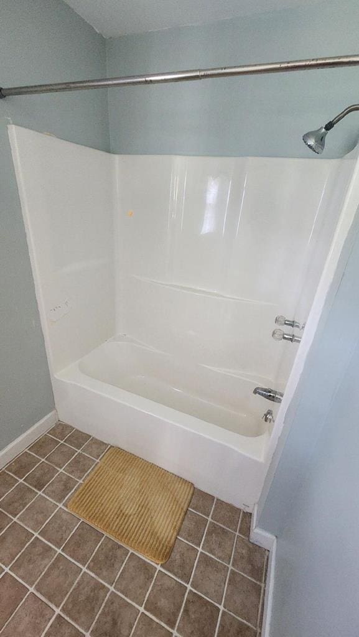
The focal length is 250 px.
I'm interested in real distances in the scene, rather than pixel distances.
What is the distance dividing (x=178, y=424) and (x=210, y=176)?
1.42 m

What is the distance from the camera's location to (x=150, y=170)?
162 cm

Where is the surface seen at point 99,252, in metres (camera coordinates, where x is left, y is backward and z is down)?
(0.56, -1.76, -0.46)

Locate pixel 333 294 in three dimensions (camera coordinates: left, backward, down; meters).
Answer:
(-0.44, -0.73, -0.07)

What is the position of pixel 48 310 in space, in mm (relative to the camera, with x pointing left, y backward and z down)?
(767, -1488, -49)

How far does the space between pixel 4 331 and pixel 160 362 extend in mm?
1069

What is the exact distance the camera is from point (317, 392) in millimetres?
795

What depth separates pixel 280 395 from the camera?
3.70ft

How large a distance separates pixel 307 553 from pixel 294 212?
4.76 ft

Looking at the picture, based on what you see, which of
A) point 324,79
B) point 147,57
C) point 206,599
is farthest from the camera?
point 147,57

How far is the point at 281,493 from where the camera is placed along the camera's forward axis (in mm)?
994

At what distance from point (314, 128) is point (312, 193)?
302 mm

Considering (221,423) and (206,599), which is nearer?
(206,599)

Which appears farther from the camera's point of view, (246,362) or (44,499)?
(246,362)

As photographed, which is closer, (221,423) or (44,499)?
(44,499)

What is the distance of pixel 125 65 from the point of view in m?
1.52

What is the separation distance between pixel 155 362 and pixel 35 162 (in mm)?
1454

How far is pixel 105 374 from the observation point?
1947 mm

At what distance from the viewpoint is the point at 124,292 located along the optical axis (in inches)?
80.3

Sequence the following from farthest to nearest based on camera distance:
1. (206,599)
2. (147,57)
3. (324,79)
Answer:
(147,57), (324,79), (206,599)

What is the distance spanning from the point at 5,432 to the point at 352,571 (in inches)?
64.3

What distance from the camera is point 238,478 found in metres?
1.24

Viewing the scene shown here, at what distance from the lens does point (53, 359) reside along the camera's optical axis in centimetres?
159
